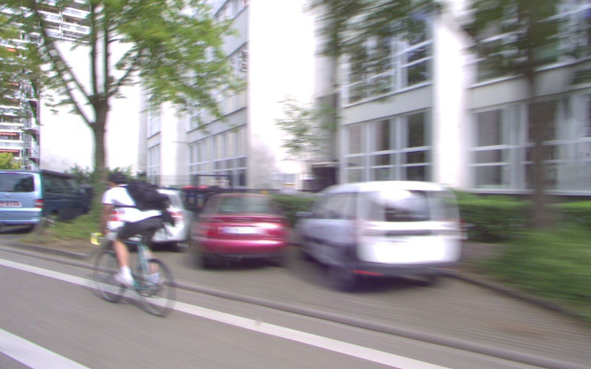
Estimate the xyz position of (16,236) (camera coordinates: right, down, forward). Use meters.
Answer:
(-8.01, 1.44, 11.50)

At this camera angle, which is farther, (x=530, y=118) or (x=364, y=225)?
(x=530, y=118)

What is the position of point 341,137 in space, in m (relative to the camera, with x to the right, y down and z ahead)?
(2.20, -2.15, 18.01)

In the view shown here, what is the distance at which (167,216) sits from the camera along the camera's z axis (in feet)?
15.2

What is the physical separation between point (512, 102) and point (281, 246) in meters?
10.1

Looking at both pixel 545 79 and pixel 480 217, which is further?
pixel 480 217

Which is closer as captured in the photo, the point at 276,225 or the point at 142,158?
the point at 276,225

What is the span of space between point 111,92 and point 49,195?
382 cm

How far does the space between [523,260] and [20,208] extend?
13616mm

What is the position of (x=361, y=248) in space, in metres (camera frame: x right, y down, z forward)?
(0.90, 0.83, 5.17)

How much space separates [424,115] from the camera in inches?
591

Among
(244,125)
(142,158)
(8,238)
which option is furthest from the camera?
(142,158)

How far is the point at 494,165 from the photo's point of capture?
13091mm

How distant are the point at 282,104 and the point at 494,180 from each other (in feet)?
32.4

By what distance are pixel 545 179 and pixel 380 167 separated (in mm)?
12976

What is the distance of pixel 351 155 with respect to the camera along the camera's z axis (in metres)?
17.6

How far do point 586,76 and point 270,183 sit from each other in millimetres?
13710

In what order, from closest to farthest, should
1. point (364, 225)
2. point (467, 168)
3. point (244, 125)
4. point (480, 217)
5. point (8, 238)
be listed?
point (364, 225)
point (480, 217)
point (8, 238)
point (467, 168)
point (244, 125)

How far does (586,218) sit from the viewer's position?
8950mm

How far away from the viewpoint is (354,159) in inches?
714

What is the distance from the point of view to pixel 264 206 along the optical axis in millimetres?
8603

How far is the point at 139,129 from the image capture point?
32429 millimetres

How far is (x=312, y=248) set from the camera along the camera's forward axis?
7.62 m
